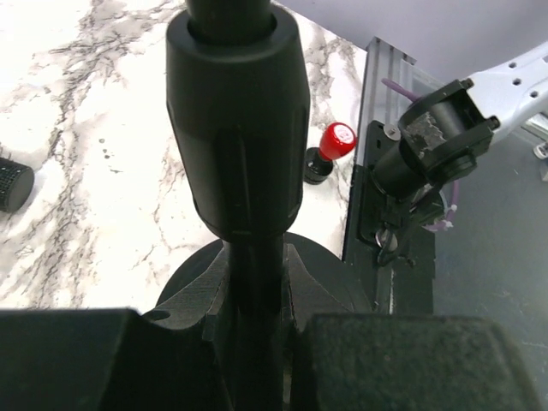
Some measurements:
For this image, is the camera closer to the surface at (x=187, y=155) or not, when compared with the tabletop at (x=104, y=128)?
yes
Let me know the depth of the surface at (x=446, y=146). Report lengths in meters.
0.321 metres
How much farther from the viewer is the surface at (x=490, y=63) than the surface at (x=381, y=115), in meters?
0.089 metres
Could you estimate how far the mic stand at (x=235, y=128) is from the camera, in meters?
0.060 metres
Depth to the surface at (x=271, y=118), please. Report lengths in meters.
0.060 metres
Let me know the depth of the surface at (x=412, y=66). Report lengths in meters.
0.610 metres
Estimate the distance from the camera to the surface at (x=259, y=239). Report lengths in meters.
0.085 metres
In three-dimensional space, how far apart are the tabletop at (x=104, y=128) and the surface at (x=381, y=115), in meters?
0.383 metres
